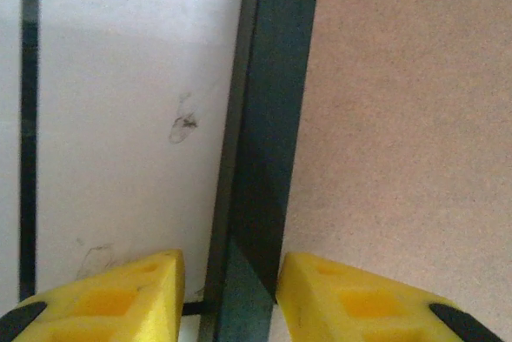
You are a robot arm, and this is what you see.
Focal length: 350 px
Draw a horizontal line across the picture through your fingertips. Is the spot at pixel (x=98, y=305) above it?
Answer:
no
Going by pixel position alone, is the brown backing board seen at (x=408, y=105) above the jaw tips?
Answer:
yes
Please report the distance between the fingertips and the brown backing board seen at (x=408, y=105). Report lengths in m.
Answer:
0.07 meters
